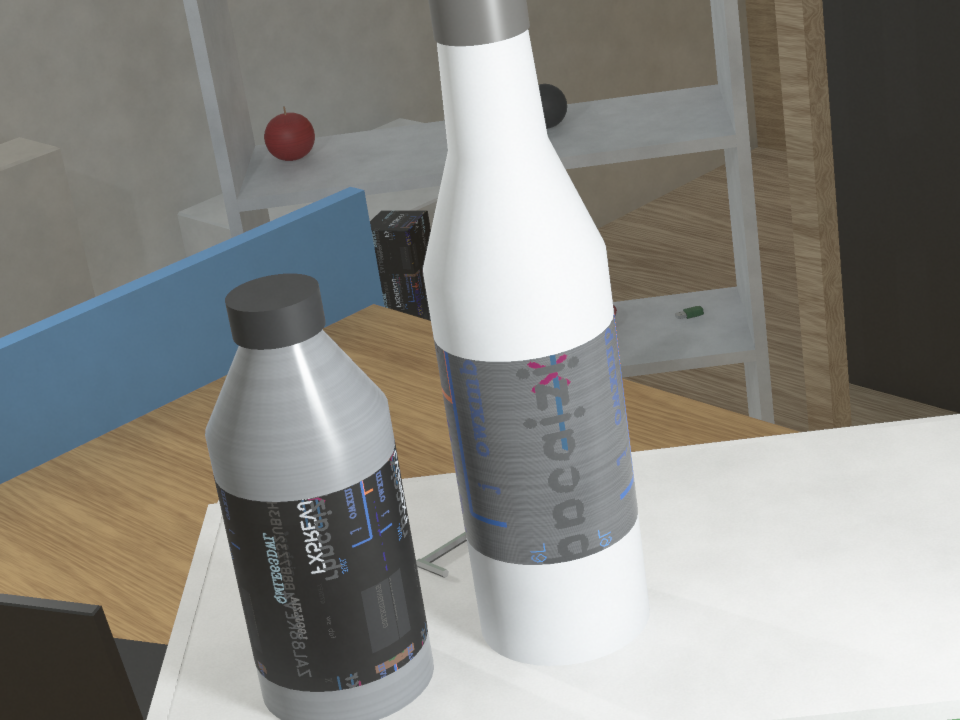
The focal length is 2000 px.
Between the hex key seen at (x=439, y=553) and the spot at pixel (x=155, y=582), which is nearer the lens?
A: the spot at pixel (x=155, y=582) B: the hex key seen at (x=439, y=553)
B
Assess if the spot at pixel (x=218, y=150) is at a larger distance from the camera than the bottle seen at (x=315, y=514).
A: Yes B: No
A
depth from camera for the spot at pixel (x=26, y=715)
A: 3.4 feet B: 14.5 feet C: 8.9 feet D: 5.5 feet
A
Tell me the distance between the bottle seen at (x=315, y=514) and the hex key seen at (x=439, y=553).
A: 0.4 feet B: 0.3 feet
A
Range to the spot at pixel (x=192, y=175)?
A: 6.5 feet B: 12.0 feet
B
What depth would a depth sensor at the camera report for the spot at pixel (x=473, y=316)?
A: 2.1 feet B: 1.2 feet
A
